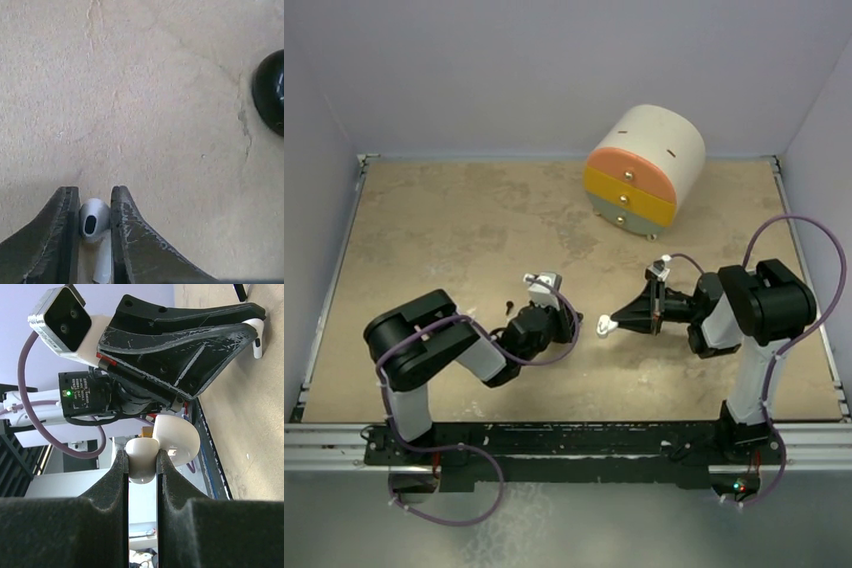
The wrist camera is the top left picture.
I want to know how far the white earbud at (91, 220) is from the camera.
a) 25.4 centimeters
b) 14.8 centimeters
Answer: b
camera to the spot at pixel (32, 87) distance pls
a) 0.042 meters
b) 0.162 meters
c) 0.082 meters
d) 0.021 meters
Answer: b
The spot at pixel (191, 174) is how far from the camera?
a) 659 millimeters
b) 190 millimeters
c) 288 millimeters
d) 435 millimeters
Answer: b
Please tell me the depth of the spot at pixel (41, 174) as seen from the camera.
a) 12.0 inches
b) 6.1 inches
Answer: b
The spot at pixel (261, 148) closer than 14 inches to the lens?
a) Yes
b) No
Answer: a
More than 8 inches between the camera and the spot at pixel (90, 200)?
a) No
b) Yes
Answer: a
